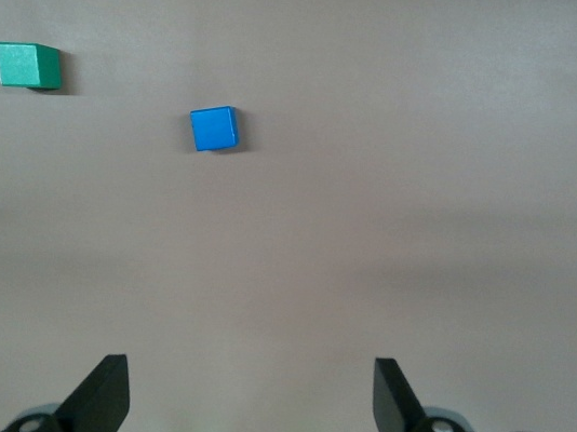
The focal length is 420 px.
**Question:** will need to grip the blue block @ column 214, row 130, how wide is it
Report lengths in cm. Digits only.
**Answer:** 5.6

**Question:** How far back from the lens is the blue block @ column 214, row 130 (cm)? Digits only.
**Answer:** 51.2

